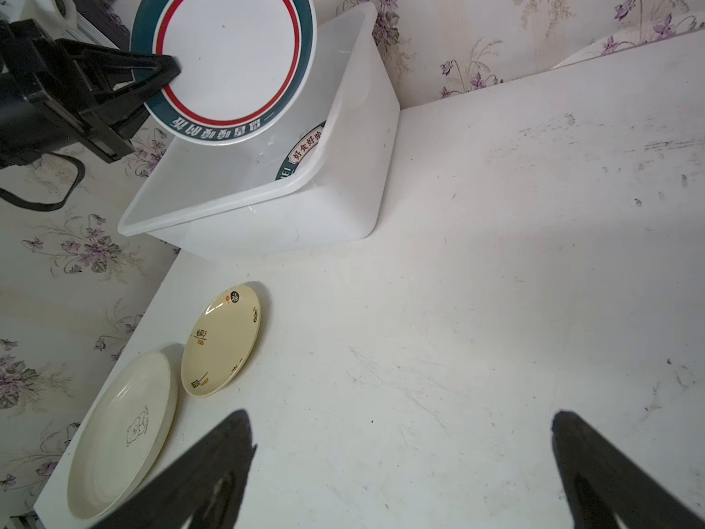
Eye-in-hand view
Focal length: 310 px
Seen from the wrist camera, the white plastic bin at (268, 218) is offset from the fingertips by sixteen centimetres left.
The depth of the white plastic bin is thirty-nine centimetres.
